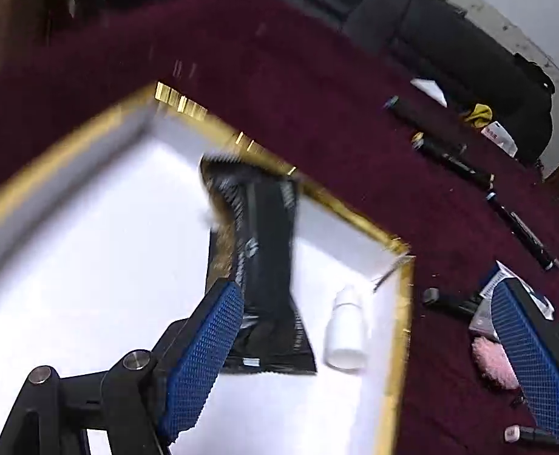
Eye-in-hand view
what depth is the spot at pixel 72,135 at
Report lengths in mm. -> It's 232 mm away.
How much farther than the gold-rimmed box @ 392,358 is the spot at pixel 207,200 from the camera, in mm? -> Close to 49 mm.
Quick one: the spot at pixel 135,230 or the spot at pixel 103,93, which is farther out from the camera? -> The spot at pixel 103,93 is more distant.
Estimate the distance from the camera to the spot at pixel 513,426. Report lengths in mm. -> It's 235 mm away.
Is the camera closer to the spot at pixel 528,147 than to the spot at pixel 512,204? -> No
